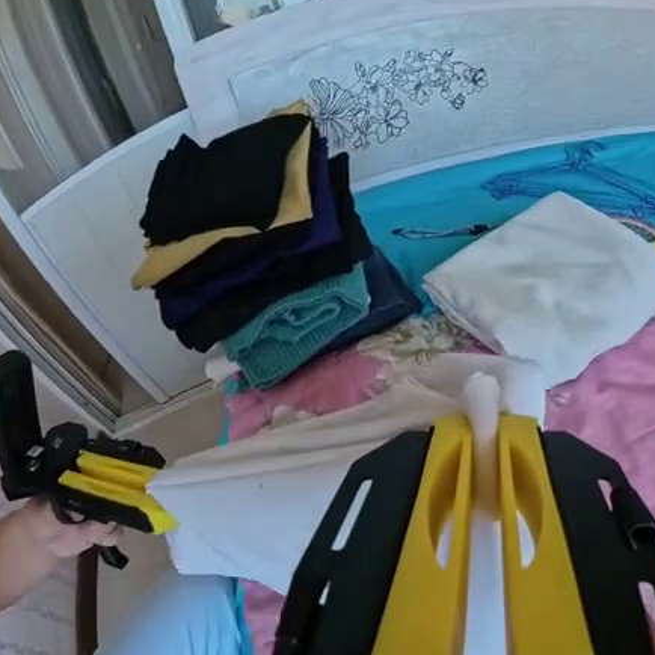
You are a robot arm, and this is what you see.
* **spatial distance pixel (248, 121) to pixel (587, 136) (centimetres):** 89.1
* **distance between pixel (441, 608) and pixel (156, 595) (centimetres):** 68.6
* **range to pixel (441, 608) (centimetres):** 5.8
* **estimated 3D distance, pixel (566, 628) to pixel (248, 74) (centimetres):** 114.3
* **measured depth of pixel (248, 74) (centimetres):** 95.9
* **depth to pixel (566, 628) (centimetres):** 4.7
